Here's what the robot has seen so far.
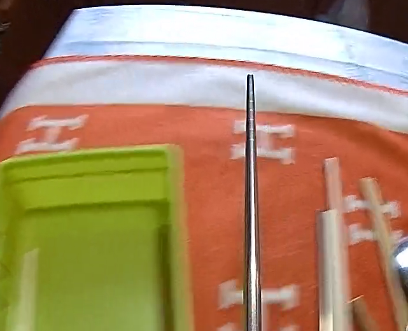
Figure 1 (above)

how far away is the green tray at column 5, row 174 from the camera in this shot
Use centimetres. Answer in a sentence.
Seen from the camera, the green tray at column 5, row 174 lies at a depth of 23.6 cm.
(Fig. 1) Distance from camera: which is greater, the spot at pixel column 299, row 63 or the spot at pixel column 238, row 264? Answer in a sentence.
As for the spot at pixel column 299, row 63 and the spot at pixel column 238, row 264, the farther away is the spot at pixel column 299, row 63.
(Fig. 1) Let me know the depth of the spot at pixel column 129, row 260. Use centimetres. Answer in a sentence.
The camera is separated from the spot at pixel column 129, row 260 by 24.0 cm.
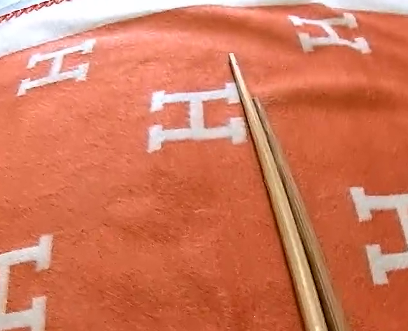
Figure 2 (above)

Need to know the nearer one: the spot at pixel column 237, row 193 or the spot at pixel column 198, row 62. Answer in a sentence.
Looking at the spot at pixel column 237, row 193 and the spot at pixel column 198, row 62, what sits nearer the lens is the spot at pixel column 237, row 193.
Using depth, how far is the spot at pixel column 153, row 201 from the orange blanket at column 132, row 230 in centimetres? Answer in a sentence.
The vector from the spot at pixel column 153, row 201 to the orange blanket at column 132, row 230 has a length of 1.6 cm.
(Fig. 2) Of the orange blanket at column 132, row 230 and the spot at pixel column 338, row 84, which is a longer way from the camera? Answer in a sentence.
Between the orange blanket at column 132, row 230 and the spot at pixel column 338, row 84, the object deeper in the scene is the spot at pixel column 338, row 84.
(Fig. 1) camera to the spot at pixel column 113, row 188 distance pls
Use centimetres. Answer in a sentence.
From where the picture was taken, the spot at pixel column 113, row 188 is about 25.7 cm away.
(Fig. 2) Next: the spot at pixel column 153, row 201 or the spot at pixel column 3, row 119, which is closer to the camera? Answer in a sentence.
Of the spot at pixel column 153, row 201 and the spot at pixel column 3, row 119, nearest the camera position is the spot at pixel column 153, row 201.
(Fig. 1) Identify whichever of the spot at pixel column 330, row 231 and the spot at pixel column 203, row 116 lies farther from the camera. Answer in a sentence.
Between the spot at pixel column 330, row 231 and the spot at pixel column 203, row 116, the greater distance from the camera belongs to the spot at pixel column 203, row 116.
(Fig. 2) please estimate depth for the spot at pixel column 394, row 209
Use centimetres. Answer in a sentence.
From where the picture was taken, the spot at pixel column 394, row 209 is about 15.5 cm away.
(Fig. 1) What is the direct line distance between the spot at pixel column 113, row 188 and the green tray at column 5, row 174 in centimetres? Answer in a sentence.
Going straight from the spot at pixel column 113, row 188 to the green tray at column 5, row 174 covers 7.5 cm.
